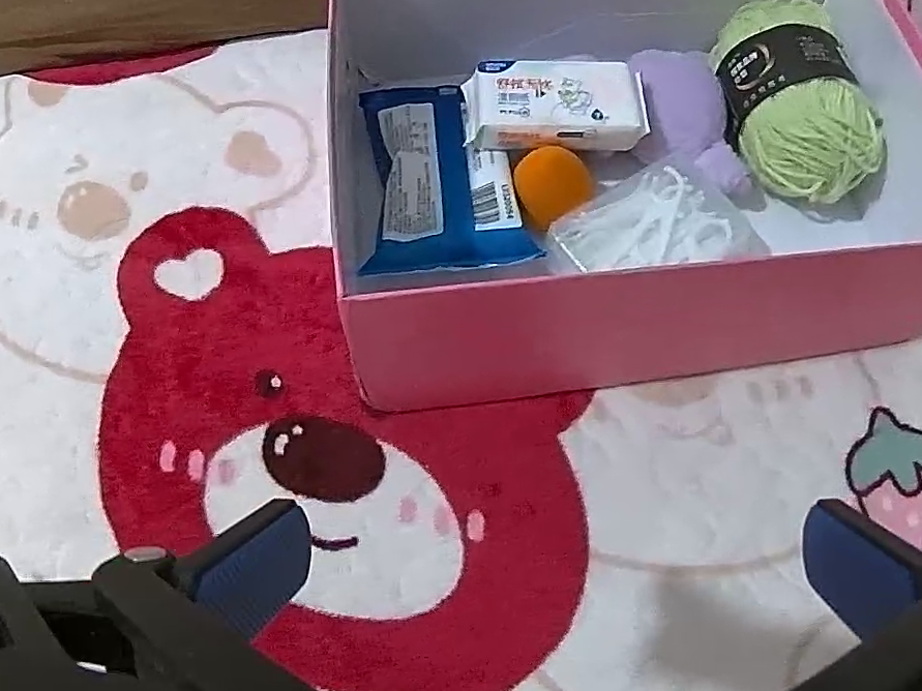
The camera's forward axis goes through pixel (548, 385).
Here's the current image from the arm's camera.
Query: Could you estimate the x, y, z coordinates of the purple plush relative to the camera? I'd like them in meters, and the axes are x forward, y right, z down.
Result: (0.385, 0.069, -0.116)
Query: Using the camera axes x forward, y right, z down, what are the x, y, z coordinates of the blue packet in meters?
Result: (0.356, -0.057, -0.066)
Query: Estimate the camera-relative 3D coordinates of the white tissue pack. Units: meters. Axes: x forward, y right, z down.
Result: (0.356, 0.002, -0.104)
